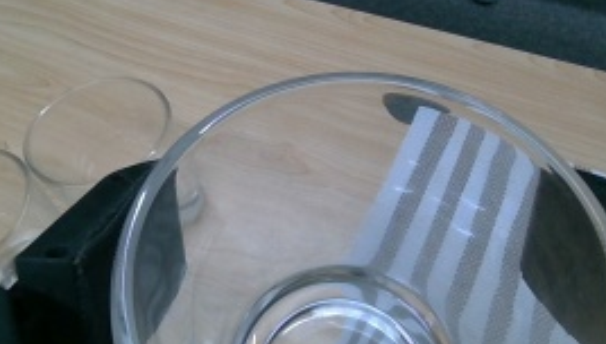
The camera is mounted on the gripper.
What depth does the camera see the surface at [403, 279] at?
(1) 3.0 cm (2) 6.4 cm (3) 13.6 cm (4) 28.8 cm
(3) 13.6 cm
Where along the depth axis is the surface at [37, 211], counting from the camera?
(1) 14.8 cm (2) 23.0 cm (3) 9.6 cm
(2) 23.0 cm
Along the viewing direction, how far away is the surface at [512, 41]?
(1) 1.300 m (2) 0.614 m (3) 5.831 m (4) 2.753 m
(1) 1.300 m
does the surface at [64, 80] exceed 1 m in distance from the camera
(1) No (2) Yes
(1) No
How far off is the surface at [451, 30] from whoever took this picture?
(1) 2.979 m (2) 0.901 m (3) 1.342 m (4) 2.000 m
(3) 1.342 m
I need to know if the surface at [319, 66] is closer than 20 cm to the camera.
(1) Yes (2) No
(2) No
